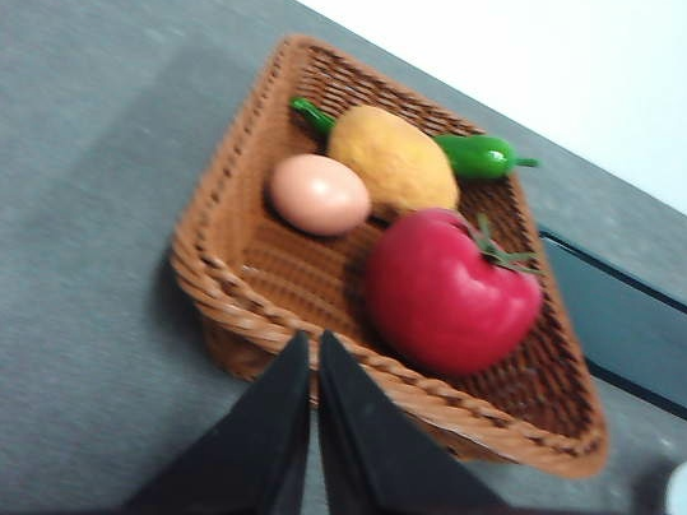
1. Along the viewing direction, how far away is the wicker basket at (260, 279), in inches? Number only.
11.3
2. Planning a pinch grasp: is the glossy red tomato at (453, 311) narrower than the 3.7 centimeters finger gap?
No.
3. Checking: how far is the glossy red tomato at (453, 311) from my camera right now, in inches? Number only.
9.8
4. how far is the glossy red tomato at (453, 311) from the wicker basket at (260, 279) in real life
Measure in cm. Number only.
9.5
